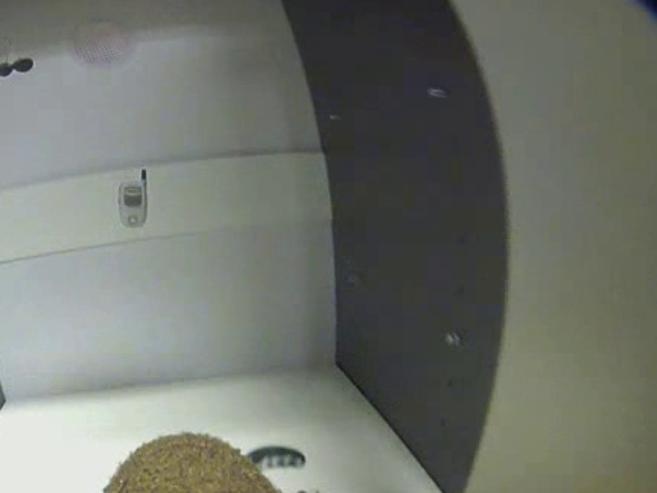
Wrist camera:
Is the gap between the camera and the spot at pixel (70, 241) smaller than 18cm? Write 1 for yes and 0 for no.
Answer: 0
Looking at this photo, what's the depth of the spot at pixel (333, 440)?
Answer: I'd estimate 35.5cm.
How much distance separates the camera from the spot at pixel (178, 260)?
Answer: About 43.7cm.
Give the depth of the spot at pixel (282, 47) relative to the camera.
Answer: About 44.6cm from the camera.
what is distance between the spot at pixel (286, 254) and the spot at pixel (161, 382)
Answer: roughly 18.9cm
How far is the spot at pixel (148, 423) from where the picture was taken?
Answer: The spot at pixel (148, 423) sits about 36.4cm away.
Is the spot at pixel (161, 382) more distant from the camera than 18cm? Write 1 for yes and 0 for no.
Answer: 1
